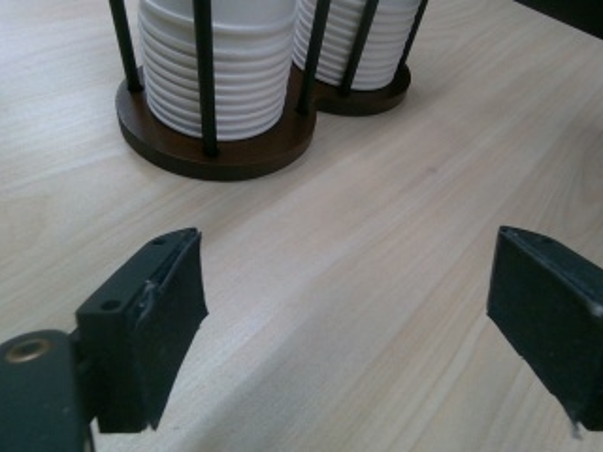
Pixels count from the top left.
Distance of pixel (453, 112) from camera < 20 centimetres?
nope

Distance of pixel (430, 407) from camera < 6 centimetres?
nope

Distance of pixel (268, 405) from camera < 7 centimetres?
nope

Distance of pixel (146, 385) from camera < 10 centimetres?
yep

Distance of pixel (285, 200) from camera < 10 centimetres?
nope

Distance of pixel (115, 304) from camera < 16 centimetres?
yep

